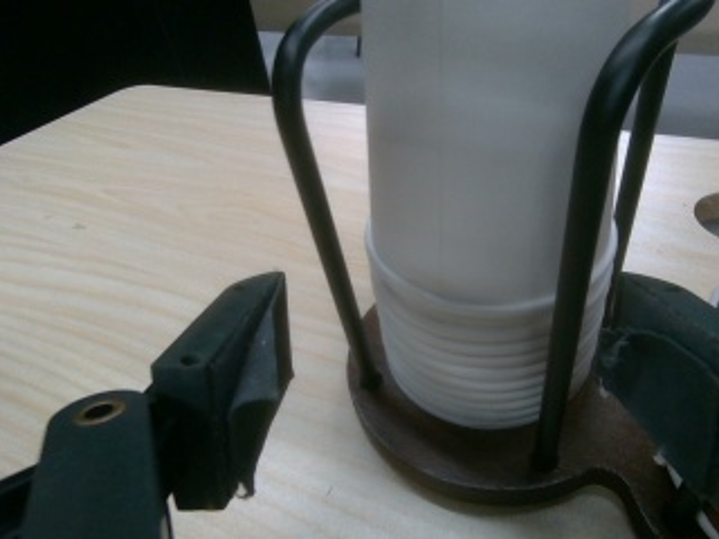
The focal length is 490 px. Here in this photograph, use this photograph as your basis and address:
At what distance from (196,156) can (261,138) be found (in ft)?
0.161

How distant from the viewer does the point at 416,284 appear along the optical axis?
0.131 m

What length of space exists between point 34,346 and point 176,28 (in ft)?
3.520

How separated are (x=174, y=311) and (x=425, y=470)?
150mm

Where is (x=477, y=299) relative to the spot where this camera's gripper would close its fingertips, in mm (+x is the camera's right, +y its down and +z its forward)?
(11, 1, 11)

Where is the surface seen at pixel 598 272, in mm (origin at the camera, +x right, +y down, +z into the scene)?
(66, 1, 129)

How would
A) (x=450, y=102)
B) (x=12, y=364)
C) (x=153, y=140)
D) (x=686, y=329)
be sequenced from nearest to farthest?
(x=686, y=329)
(x=450, y=102)
(x=12, y=364)
(x=153, y=140)

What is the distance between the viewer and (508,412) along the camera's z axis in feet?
0.483

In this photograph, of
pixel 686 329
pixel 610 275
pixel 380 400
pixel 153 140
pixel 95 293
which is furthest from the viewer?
pixel 153 140

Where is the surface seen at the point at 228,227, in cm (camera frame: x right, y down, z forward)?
(-7.6, -2.4, 29.2)

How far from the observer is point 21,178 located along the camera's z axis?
383 millimetres

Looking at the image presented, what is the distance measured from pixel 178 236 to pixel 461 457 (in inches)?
8.35

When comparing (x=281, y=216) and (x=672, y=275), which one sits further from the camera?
(x=281, y=216)

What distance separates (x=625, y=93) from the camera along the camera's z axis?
0.243 feet

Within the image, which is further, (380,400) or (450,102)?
(380,400)

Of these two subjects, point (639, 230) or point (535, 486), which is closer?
point (535, 486)

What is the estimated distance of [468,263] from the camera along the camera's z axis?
4.61 inches

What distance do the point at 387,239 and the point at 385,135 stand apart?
0.098 ft

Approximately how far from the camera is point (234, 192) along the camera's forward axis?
0.323 meters

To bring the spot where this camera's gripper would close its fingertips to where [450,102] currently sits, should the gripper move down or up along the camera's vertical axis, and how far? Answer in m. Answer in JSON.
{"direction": "up", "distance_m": 0.040}

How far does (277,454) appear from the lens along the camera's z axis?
6.95 inches

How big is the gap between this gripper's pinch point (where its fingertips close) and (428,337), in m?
0.028

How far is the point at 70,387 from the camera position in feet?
0.717

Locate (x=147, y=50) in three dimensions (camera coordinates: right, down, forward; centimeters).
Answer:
(-46.6, -48.5, 112.2)

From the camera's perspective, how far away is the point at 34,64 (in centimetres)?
106.2

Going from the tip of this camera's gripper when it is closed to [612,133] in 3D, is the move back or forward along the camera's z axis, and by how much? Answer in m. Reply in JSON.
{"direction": "back", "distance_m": 0.034}

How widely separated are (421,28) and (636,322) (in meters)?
0.067
